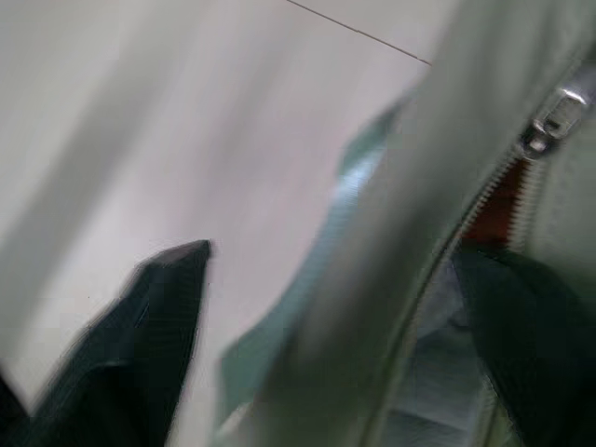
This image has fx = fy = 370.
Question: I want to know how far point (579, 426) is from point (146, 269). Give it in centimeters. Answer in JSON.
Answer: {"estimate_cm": 8.7}

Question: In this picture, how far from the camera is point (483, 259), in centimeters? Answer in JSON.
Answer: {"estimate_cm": 8.5}

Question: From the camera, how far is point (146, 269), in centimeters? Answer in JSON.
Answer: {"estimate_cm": 7.9}

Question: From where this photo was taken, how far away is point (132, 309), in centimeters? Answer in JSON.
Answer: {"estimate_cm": 6.8}

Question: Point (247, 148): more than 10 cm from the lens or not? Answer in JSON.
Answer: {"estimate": true}

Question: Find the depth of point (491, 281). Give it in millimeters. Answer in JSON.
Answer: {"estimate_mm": 81}

